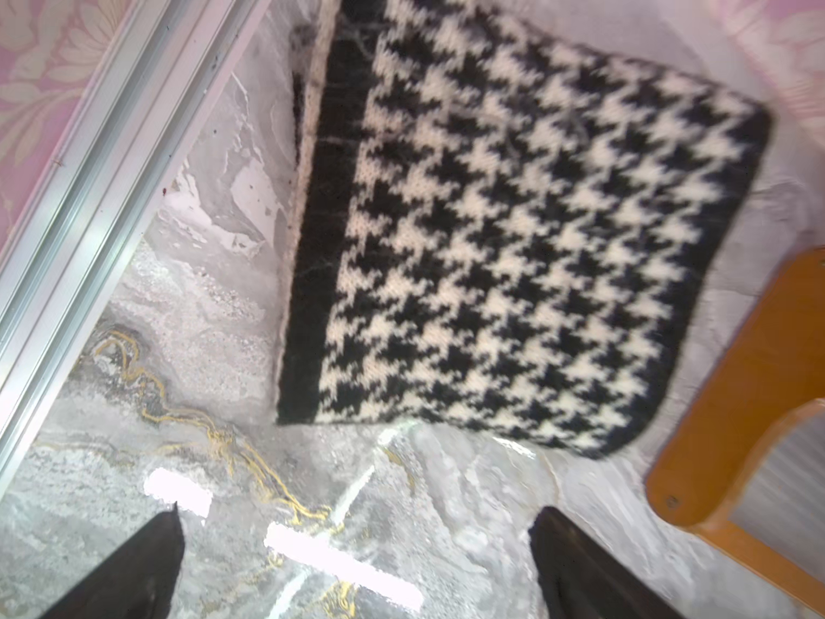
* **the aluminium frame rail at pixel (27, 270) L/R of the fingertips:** left
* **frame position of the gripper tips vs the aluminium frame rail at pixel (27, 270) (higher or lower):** lower
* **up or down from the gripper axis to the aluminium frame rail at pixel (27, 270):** up
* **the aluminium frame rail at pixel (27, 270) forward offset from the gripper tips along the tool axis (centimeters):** 10
